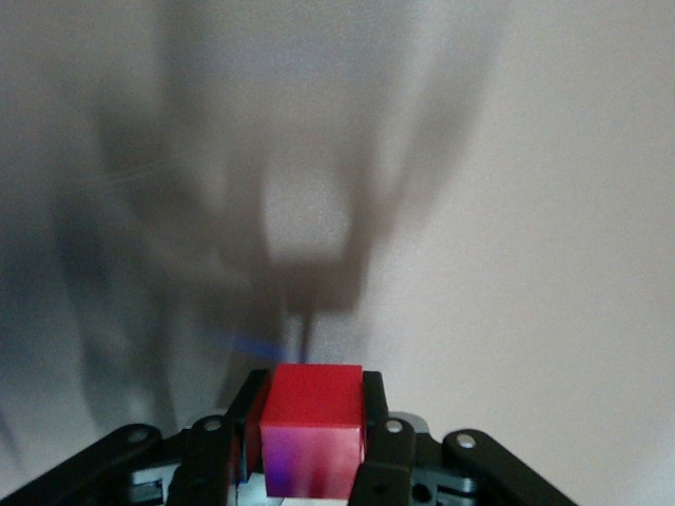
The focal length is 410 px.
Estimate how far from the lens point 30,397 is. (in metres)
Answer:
It's roughly 0.220 m from the lens.
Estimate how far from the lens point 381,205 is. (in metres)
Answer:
It's roughly 0.171 m from the lens.
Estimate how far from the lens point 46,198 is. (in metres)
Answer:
It's roughly 0.168 m from the lens.
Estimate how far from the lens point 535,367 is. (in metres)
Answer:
It's roughly 0.214 m from the lens.
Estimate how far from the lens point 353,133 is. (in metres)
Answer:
It's roughly 0.157 m from the lens.
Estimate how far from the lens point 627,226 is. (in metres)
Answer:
It's roughly 0.175 m from the lens.
